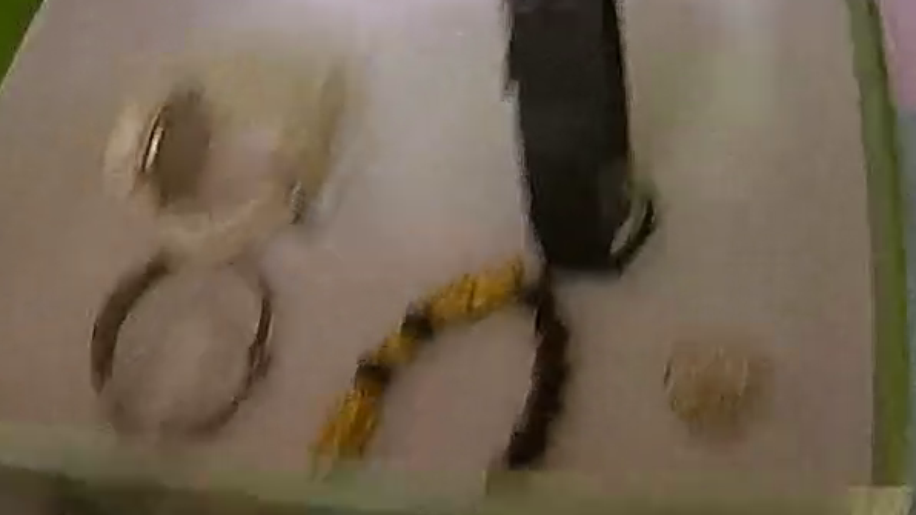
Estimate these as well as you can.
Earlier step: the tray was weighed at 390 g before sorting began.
Does a 6 cm opening suffice to grasp the small gold brooch at (712, 382) across its width? yep
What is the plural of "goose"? Geese
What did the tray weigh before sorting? 390 g
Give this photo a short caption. Blurry view of assorted accessories on a pale surface
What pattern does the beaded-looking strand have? It has yellow sections broken up by dark bands, with a dark stretch at one end.
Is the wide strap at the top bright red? No, it's black or very dark.
